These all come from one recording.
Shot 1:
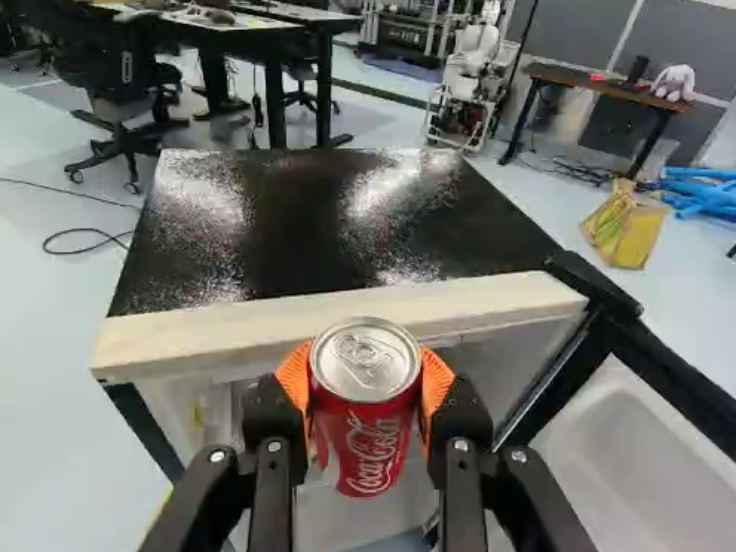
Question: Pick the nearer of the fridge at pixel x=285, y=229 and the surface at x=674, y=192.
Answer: The fridge at pixel x=285, y=229 sits closer.

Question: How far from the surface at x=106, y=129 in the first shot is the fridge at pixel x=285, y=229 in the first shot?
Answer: About 2.90 m, straight-line.

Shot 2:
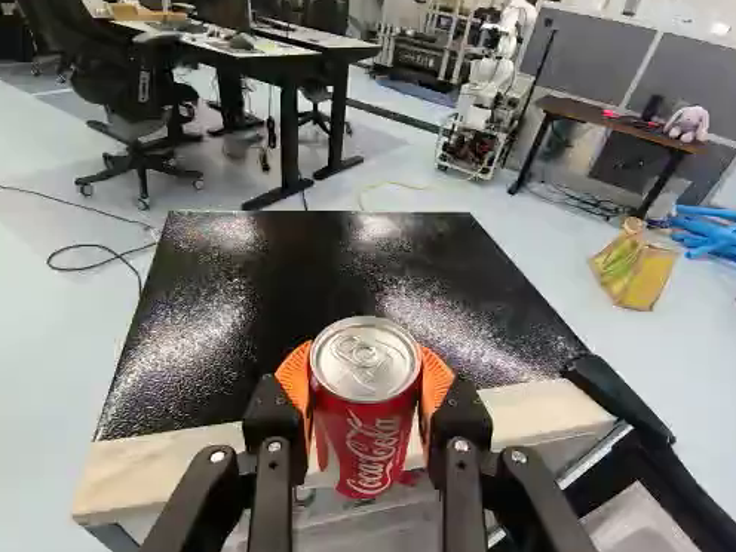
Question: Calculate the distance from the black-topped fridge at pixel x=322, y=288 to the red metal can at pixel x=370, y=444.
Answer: Best guess: 0.26 m.

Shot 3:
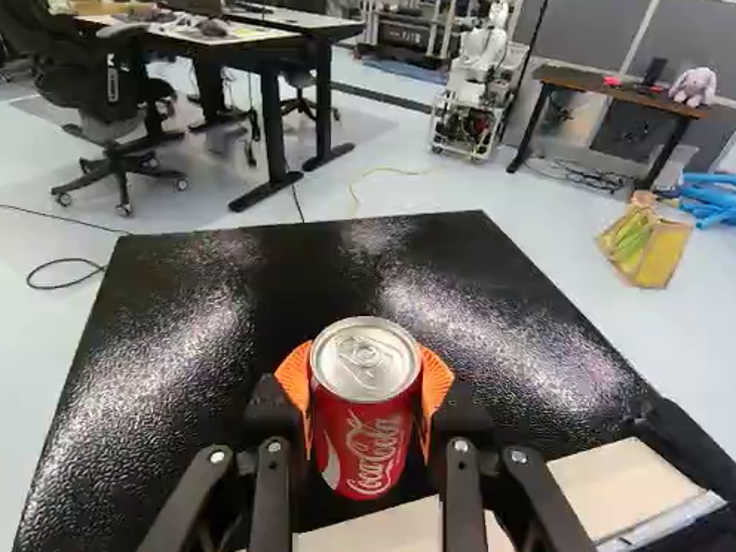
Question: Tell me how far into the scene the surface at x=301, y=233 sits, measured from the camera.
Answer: 0.45 m from the camera.

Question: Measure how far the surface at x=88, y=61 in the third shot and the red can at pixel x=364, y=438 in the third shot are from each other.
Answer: They're about 1.95 m apart.

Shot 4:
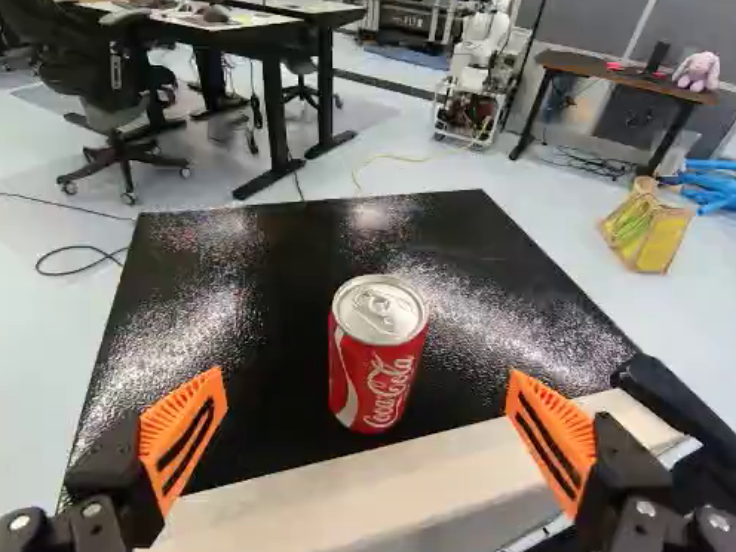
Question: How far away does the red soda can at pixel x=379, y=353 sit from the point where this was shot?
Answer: Close to 0.19 m.

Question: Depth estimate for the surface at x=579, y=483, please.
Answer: Close to 0.12 m.

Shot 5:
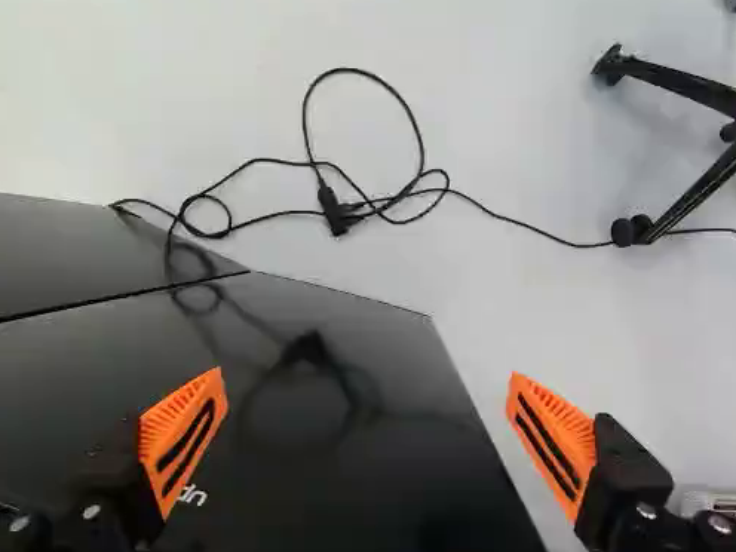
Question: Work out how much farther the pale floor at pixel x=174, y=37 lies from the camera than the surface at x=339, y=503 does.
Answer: The pale floor at pixel x=174, y=37 is 0.71 m farther back.

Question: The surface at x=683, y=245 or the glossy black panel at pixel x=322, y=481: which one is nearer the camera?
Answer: I'd say the glossy black panel at pixel x=322, y=481.

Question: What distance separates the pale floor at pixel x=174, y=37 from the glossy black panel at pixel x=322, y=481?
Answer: Best guess: 1.09 m.

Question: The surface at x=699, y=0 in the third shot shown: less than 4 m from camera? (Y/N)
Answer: Y

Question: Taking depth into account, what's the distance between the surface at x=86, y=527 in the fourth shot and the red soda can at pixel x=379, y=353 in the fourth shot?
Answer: Around 0.13 m.

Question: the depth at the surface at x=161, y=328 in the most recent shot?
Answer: Approximately 0.38 m.

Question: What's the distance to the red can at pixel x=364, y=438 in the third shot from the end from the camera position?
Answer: It's roughly 0.17 m from the lens.

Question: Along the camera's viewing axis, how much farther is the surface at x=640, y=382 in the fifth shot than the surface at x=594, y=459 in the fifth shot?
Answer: It's 0.79 m deeper.

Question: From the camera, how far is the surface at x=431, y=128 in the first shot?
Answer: Around 3.04 m.

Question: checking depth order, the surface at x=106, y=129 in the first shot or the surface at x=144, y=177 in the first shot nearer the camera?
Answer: The surface at x=144, y=177 in the first shot is closer to the camera.

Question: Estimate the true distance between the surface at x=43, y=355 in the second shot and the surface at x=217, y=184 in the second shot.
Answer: 1.41 m or so.

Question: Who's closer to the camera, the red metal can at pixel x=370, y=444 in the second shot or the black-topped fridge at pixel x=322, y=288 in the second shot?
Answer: The nearer one is the red metal can.

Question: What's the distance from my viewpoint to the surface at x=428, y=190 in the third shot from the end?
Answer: Roughly 2.41 m.

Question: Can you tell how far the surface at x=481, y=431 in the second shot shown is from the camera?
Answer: It's 0.13 m away.

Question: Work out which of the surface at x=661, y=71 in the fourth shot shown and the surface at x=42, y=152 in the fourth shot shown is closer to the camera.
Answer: The surface at x=42, y=152 in the fourth shot shown is in front.

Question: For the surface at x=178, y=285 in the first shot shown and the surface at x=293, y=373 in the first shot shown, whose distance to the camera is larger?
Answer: The surface at x=178, y=285 in the first shot shown is more distant.

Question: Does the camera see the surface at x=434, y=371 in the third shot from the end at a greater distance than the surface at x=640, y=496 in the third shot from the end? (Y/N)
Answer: N

